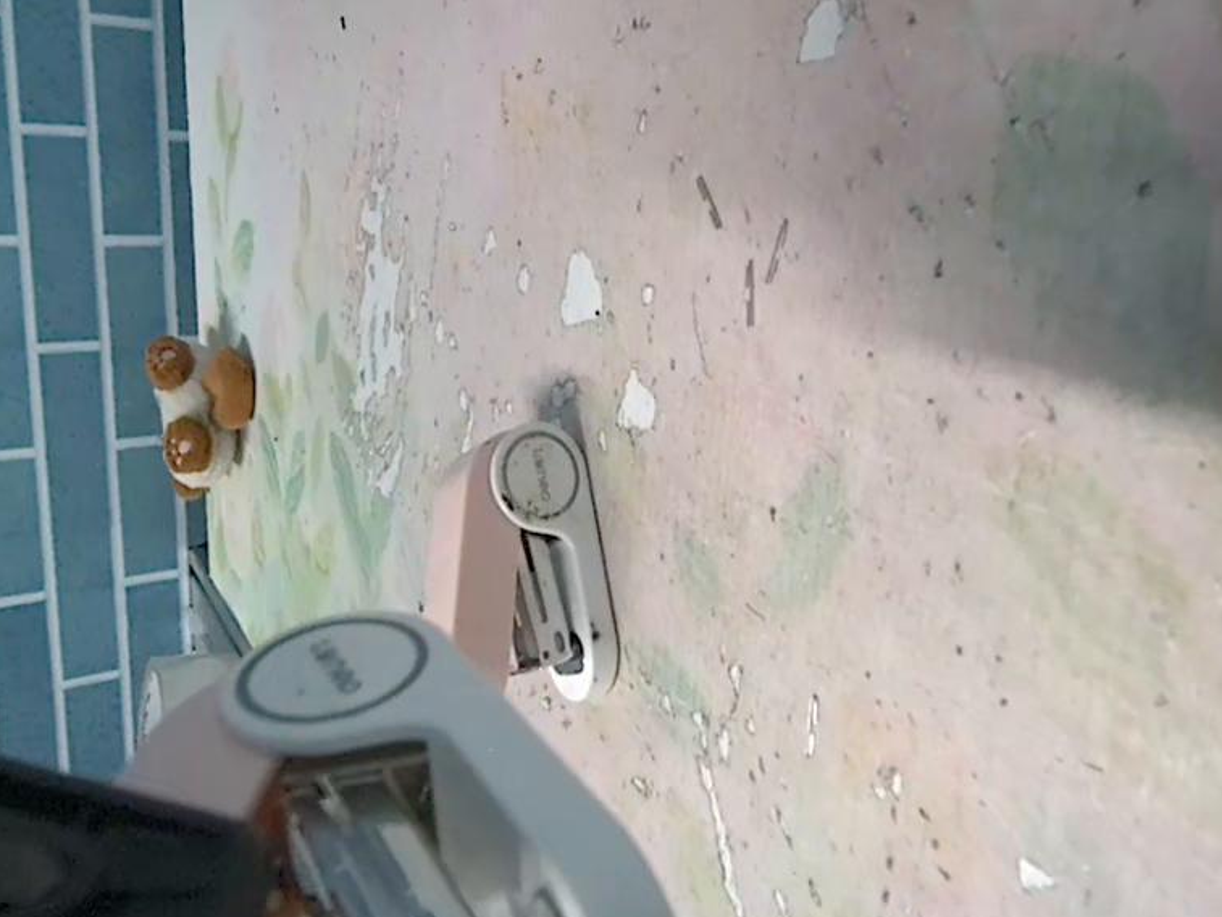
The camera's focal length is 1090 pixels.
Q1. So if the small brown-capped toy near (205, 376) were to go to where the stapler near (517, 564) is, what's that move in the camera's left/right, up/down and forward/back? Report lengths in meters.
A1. 0.209 metres right / 0.053 metres down / 0.311 metres back

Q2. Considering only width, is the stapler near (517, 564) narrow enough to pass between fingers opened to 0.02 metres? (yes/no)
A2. No

